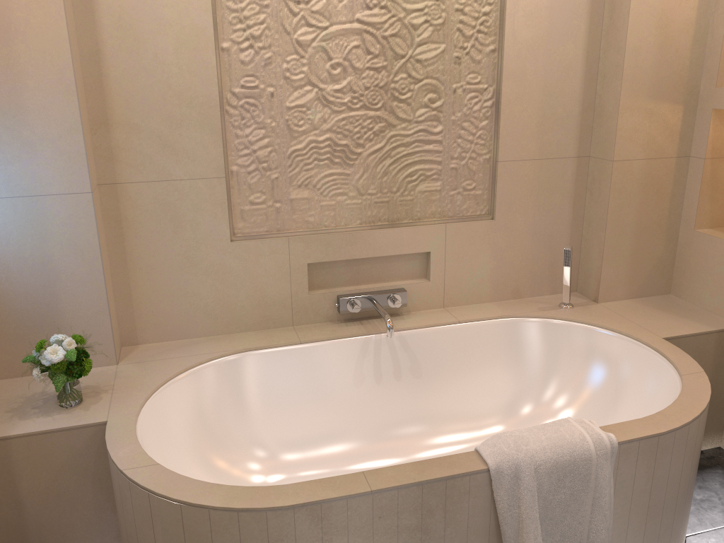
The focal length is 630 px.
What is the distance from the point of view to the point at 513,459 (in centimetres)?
157

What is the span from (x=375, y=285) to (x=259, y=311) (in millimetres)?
478

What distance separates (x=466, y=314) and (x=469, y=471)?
1.05 m

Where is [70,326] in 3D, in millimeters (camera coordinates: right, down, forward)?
(-968, 182, 2082)

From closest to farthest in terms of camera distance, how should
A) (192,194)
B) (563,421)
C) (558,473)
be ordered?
(558,473) < (563,421) < (192,194)

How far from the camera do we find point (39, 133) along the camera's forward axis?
1890mm

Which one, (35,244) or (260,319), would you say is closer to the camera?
(35,244)

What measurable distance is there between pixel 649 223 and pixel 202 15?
192 centimetres

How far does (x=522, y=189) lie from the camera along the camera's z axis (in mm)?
2572

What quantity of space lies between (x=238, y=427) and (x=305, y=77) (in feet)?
4.16

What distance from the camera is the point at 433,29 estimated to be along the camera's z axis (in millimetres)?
2302

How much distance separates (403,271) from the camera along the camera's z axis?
8.45 feet

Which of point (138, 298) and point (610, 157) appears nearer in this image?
point (138, 298)

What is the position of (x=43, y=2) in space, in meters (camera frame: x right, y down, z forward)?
(-0.91, -0.77, 1.80)

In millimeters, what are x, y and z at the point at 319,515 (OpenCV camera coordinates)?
(-101, 577, 1480)

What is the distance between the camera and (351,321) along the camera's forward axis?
251 centimetres

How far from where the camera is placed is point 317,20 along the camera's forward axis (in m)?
2.18

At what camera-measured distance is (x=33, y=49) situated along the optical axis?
1.82 metres

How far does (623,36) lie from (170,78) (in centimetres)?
166

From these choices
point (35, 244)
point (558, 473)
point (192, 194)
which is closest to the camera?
point (558, 473)

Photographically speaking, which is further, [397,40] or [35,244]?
[397,40]

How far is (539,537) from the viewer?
1.57 m

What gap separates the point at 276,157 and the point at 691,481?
173cm
